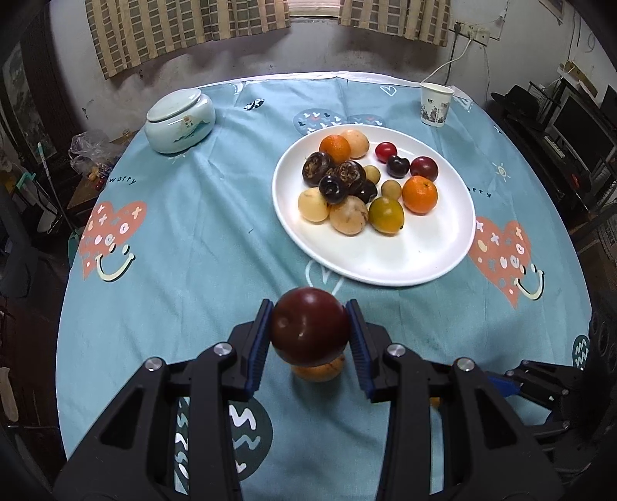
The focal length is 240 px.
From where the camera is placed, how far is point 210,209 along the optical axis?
0.920ft

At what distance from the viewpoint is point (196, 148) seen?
1.142ft

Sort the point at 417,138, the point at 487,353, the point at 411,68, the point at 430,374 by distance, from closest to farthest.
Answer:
1. the point at 430,374
2. the point at 487,353
3. the point at 417,138
4. the point at 411,68

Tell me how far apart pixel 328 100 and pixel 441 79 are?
858 millimetres

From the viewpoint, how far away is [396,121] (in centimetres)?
38.5

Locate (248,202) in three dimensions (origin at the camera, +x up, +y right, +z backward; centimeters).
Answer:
(5.1, -7.4, -28.5)

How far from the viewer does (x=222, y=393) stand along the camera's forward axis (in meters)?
0.057

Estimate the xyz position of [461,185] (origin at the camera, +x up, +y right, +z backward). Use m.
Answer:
(0.080, 0.208, -0.266)

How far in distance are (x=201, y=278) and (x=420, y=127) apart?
1.456ft

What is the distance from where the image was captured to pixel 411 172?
29.1 centimetres

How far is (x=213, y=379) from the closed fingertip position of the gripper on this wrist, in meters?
0.077

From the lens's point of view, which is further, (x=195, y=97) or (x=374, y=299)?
(x=195, y=97)

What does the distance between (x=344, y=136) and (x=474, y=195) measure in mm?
219

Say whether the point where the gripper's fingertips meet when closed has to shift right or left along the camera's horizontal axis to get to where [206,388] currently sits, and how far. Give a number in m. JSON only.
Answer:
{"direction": "left", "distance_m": 0.030}

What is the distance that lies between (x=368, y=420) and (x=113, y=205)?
0.447m

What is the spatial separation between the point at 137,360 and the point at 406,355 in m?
0.260

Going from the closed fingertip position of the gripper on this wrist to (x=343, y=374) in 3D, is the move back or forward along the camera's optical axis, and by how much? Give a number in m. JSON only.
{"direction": "forward", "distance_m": 0.061}

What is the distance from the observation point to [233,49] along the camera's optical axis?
2.349 feet

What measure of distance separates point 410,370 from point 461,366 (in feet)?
0.062

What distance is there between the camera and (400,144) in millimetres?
319

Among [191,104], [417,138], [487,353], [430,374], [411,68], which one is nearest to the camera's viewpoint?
[430,374]

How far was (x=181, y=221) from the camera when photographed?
0.273 metres

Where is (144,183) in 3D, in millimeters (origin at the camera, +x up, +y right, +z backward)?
(99, -267, -310)

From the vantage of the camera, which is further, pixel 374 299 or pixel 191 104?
pixel 191 104

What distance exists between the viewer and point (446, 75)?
0.768 m

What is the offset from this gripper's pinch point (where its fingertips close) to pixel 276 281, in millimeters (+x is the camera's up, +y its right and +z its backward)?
(-2, -31, -100)
